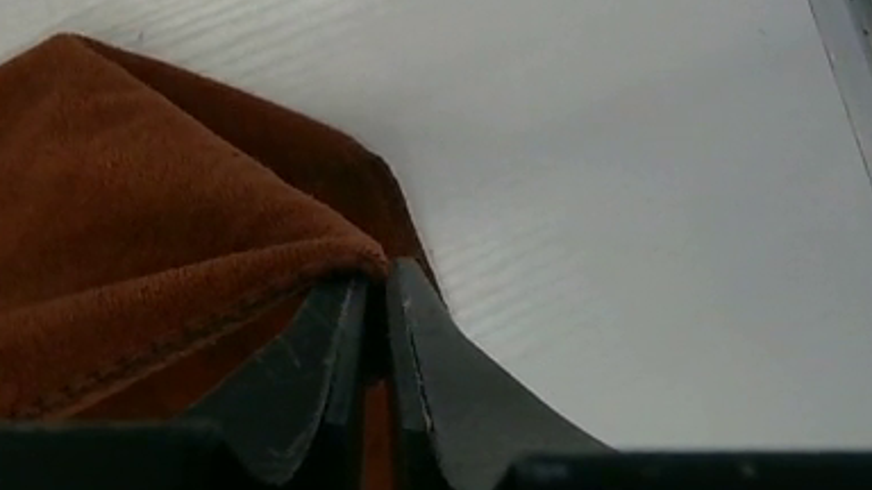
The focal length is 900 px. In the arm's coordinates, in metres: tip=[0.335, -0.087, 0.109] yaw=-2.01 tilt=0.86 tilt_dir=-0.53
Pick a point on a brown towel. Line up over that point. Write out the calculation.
Brown towel: at (76, 237)
Spot straight below the gripper: (375, 280)
Gap right in the image ≈ -0.063 m
Gap up in the image ≈ 0.002 m
Image right, in the arm's axes = (cos(yaw), sin(yaw)) = (cos(-2.01), sin(-2.01)) = (-0.425, -0.905)
Image up, in the arm's axes = (-sin(yaw), cos(yaw)) = (0.905, -0.425)
Move = gap right · image right + gap up · image up = -0.063 · (-0.425, -0.905) + 0.002 · (0.905, -0.425) = (0.029, 0.056) m
Goal = tip + move = (0.335, -0.087) + (0.029, 0.056) = (0.364, -0.031) m
Distance to move = √(0.029² + 0.056²) = 0.063 m
Lined up to begin with (within 0.02 m)? 0.063 ≥ 0.02, so no
